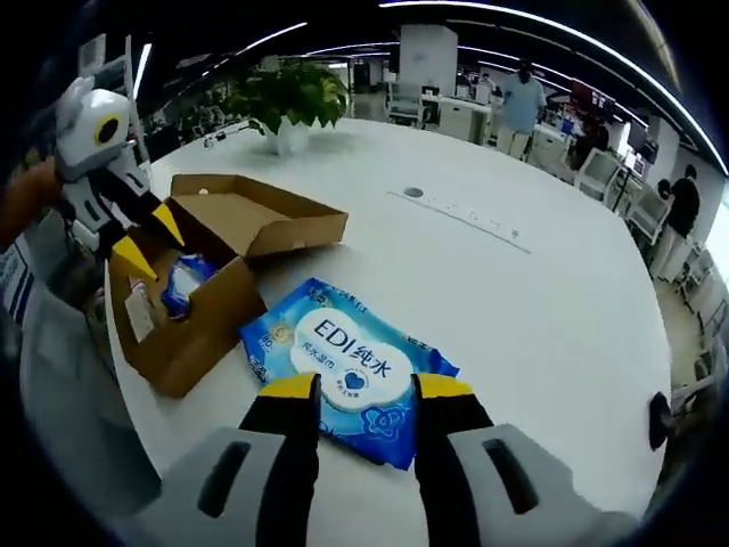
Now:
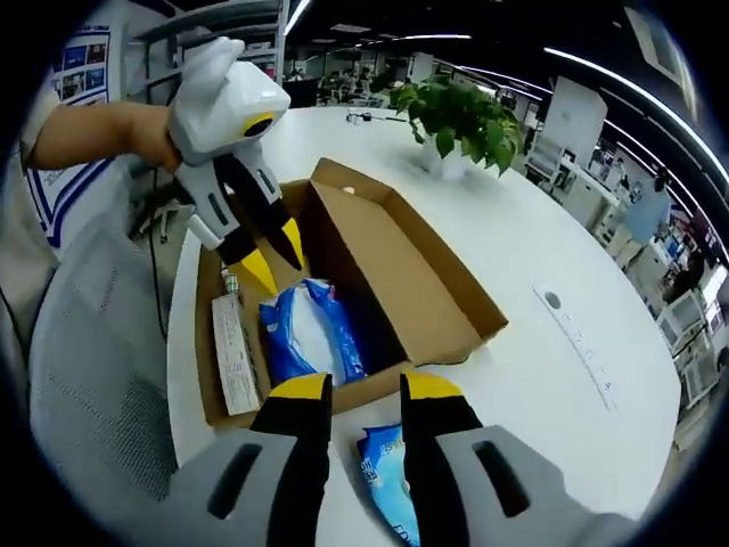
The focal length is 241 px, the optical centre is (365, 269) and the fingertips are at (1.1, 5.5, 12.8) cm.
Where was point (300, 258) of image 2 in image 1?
[174, 233]
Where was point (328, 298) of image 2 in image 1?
[199, 263]
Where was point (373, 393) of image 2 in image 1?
[231, 296]
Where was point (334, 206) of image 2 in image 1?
[192, 206]
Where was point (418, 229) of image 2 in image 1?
[265, 193]
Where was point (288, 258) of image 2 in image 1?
[164, 238]
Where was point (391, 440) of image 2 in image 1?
[265, 333]
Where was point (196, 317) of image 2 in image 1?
[115, 315]
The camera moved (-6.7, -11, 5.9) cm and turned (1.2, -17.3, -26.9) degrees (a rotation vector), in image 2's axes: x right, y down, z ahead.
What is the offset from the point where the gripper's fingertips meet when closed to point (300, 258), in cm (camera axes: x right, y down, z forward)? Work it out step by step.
Same point in image 1: (174, 233)
Lens distortion: too large to triangulate
Depth by eye ≈ 22.6 cm
Right of the camera ≈ -6.3 cm
Down from the camera ≈ -1.1 cm
Offset = (right, down, depth) - fingertips = (-6.3, -1.1, 22.6) - (1.1, 5.5, 12.8) = (-7.4, -6.6, 9.8) cm
Between the fingers? no
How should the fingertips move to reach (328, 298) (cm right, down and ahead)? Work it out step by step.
Same point in image 1: (199, 263)
Lens distortion: too large to triangulate
Depth by eye ≈ 24.9 cm
Right of the camera = (x - centre x) · depth / focal length = (328 - 365) · 24.9 / 241 = -3.8 cm
Down from the camera = (y - centre y) · depth / focal length = (298 - 269) · 24.9 / 241 = 3.0 cm
Offset = (right, down, depth) - fingertips = (-3.8, 3.0, 24.9) - (1.1, 5.5, 12.8) = (-4.9, -2.5, 12.1) cm
Between the fingers? no
